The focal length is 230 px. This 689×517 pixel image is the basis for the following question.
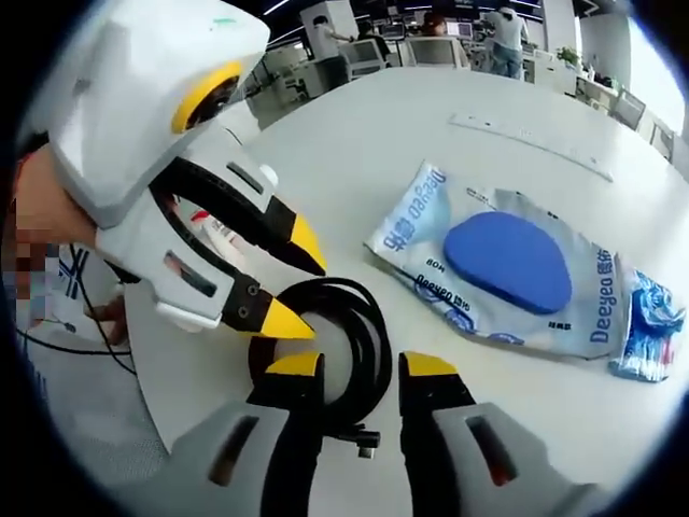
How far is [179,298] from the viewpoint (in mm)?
68

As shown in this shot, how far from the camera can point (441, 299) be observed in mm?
141

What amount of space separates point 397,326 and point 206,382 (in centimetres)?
17.5

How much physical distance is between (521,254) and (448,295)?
0.226 ft

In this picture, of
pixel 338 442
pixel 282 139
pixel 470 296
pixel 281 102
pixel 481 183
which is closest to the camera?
pixel 338 442

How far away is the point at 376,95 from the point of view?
0.47 meters

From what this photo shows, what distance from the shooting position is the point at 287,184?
0.29 metres

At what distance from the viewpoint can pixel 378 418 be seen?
0.11 metres

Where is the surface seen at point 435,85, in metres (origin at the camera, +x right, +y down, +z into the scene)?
(0.212, -0.442, 0.461)

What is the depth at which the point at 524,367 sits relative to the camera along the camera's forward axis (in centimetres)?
10.2

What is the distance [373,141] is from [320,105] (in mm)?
347

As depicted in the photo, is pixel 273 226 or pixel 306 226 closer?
pixel 273 226

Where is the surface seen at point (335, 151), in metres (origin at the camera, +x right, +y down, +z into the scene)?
(-0.030, -0.147, 0.311)

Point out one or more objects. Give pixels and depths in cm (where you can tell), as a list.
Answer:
- small blue packet (646, 334)
- long white power strip (528, 138): 24.1 cm
- blue lid (506, 264): 13.8 cm

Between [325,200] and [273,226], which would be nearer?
[273,226]

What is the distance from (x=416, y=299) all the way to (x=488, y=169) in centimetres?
17.9

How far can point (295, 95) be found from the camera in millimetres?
3472

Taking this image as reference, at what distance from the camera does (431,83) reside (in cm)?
48.1
